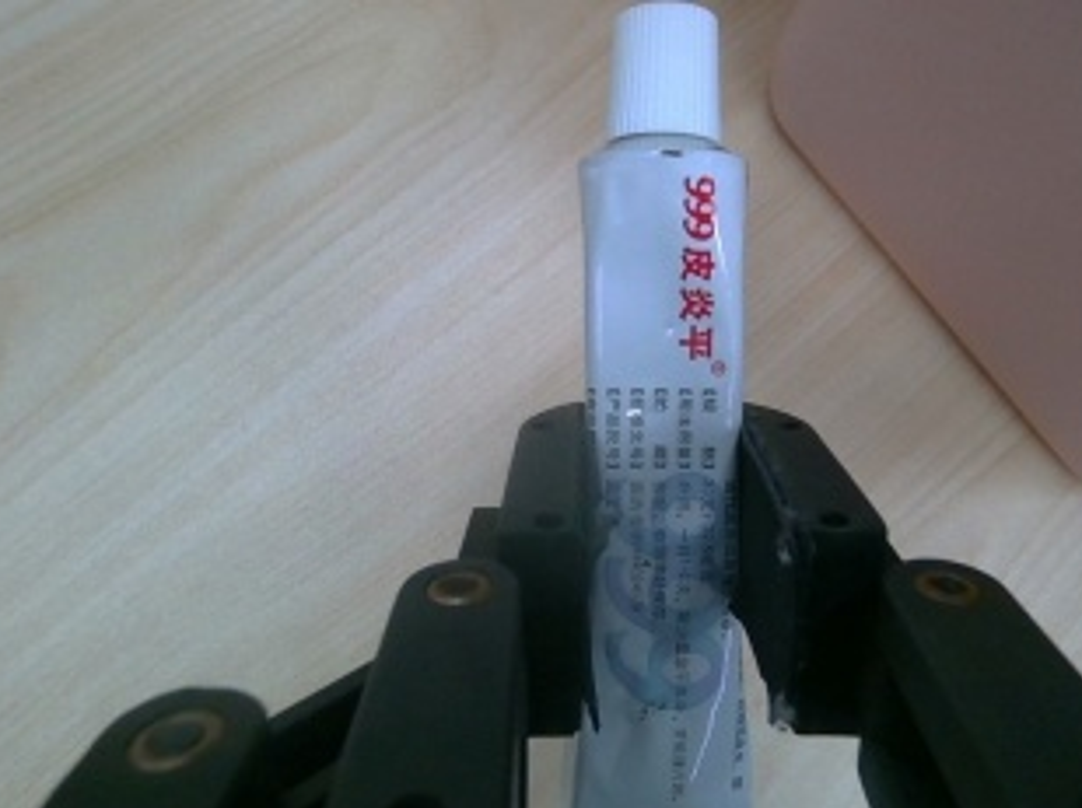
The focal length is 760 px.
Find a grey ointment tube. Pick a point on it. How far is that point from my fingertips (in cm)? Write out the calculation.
Where the fingertips would meet: at (653, 470), depth ≈ 11.4 cm
Grey ointment tube: at (663, 369), depth ≈ 9.6 cm
Forward = object depth - fingertip depth = 9.6 - 11.4 = -1.8 cm
Right of the fingertips ≈ 0.0 cm
Down from the fingertips ≈ -1.4 cm
Total distance = √(forward² + right² + down²) = √((-1.8)² + 0.0² + (-1.4)²) = 2.3 cm
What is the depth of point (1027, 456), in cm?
19.1
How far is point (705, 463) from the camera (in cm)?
9.7
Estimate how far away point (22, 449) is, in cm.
15.0
